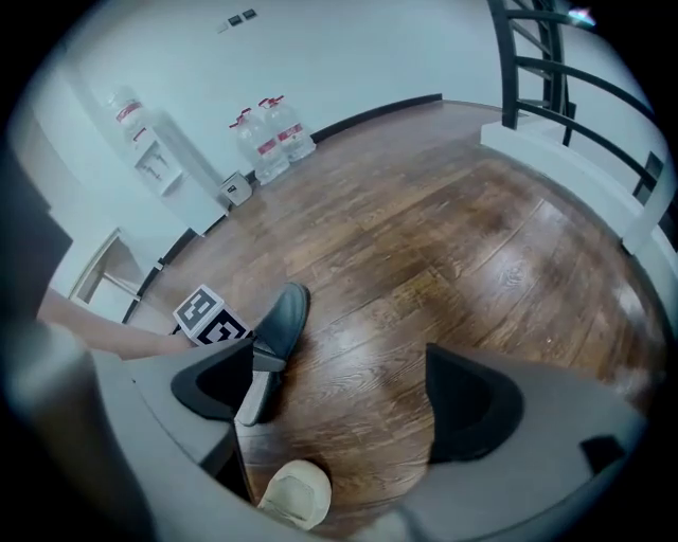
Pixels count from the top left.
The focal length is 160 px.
How far is the spot at pixel (x=252, y=293) from where the picture was taken? 40.3 cm.
How far is the spot at pixel (x=311, y=362) from where the picture was taken? 25.7 cm.
How far is the spot at pixel (x=461, y=249) from where the picture was taken? 26.0 cm.
How far is the spot at pixel (x=299, y=208) from where the picture was taken? 55.9 cm.
